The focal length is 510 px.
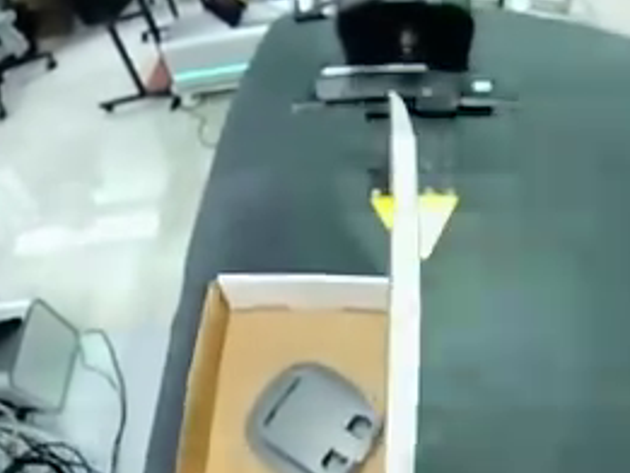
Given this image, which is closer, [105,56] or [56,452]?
[56,452]

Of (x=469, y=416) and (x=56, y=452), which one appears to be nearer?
(x=469, y=416)

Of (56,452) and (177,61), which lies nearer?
(56,452)

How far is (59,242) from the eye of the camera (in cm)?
157.0

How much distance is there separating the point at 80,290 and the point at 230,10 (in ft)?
3.41

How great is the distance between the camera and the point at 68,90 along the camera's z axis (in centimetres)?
221.4

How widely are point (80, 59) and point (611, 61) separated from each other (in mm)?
2527

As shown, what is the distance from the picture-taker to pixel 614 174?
460 millimetres

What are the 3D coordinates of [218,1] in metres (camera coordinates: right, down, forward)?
(-0.321, -0.850, 1.621)

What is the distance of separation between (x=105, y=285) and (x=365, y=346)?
1.23 metres

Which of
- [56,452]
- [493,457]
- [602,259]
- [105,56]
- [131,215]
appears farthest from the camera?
[105,56]

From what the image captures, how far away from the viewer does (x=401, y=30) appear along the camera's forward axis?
24.3cm

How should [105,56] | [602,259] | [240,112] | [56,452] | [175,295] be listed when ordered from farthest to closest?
1. [105,56]
2. [175,295]
3. [56,452]
4. [240,112]
5. [602,259]

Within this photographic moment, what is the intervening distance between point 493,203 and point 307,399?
0.812 feet

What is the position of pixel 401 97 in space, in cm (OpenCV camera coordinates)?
(4.8, -8.2, 28.2)

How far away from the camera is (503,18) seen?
2.147 ft

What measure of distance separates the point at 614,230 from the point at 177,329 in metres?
0.40

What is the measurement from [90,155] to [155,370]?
1.08 m

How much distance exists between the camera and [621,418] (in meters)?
0.31

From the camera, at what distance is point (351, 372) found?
14.16 inches

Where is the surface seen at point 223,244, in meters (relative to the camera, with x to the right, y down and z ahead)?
(-0.082, 0.006, 0.453)

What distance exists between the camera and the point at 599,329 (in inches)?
14.19

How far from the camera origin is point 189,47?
1.62m
